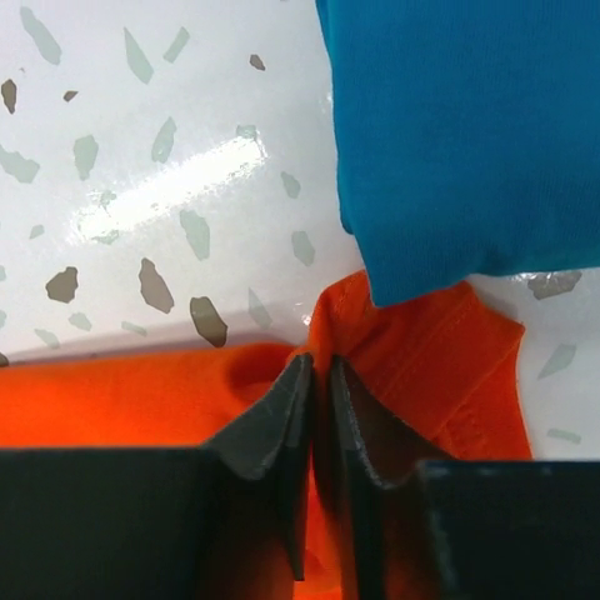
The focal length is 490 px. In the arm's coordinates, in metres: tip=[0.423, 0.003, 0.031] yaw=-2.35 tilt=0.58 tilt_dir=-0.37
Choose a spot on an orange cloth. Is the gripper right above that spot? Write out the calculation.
Orange cloth: pixel (435, 355)
Where the gripper would land: (335, 341)
Error right in the picture ≈ 0.033 m
Error up in the picture ≈ 0.003 m
Picture right, in the arm's axes = (cos(yaw), sin(yaw)) = (cos(-2.35), sin(-2.35)) = (-0.703, -0.711)
Picture up, in the arm's axes = (-sin(yaw), cos(yaw)) = (0.711, -0.703)
Move = error right × picture right + error up × picture up = 0.033 × (-0.703, -0.711) + 0.003 × (0.711, -0.703) = (-0.021, -0.026) m
Target = tip + move = (0.423, 0.003) + (-0.021, -0.026) = (0.402, -0.023) m
Length of the move = √((-0.021)² + (-0.026)²) = 0.033 m
Lined up (within 0.02 m)? 0.033 ≥ 0.02, so no
